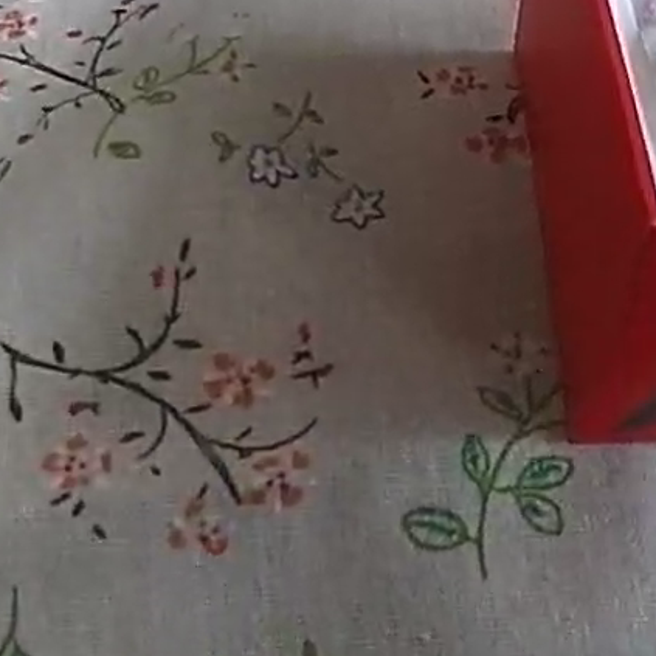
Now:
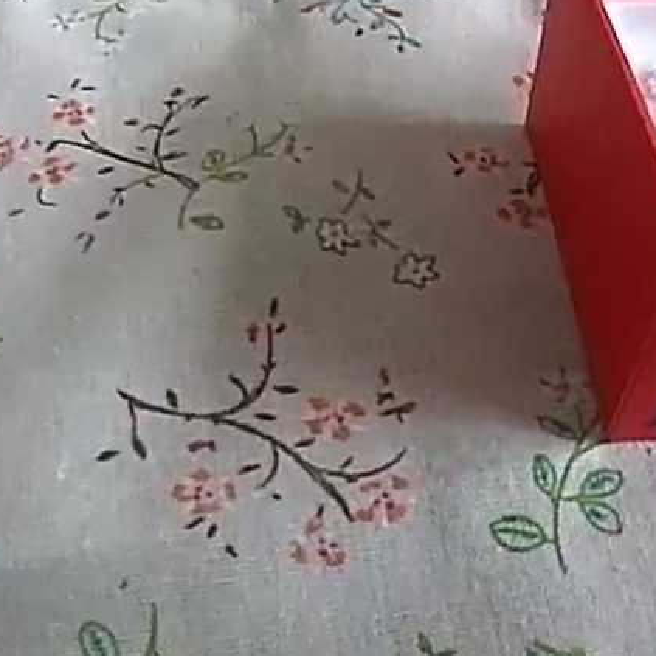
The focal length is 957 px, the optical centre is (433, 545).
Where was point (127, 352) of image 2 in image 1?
[17, 298]
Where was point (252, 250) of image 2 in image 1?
[169, 182]
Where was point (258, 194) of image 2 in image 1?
[186, 117]
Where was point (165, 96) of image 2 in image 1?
[114, 5]
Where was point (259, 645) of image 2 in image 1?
[124, 641]
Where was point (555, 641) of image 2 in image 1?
out of view
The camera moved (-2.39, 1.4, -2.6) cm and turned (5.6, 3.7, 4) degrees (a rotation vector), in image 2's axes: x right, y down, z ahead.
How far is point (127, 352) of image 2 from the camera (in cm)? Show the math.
Match in image 1: (17, 298)
Lens distortion: too large to triangulate
Depth by eye ≈ 17.4 cm
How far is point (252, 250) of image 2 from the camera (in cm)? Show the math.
Match in image 1: (169, 182)
Lens distortion: too large to triangulate
Depth by eye ≈ 18.8 cm
